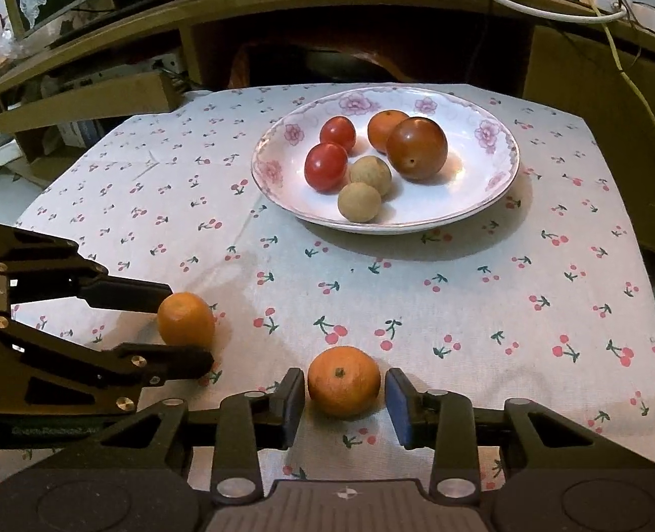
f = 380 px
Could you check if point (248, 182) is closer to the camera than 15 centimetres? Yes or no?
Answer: No.
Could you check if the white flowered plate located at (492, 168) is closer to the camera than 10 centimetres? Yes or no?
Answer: No.
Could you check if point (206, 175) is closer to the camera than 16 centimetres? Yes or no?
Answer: No.
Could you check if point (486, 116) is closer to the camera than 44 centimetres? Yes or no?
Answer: Yes.
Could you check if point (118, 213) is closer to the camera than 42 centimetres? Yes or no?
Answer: Yes.
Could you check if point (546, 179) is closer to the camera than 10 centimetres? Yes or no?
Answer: No.
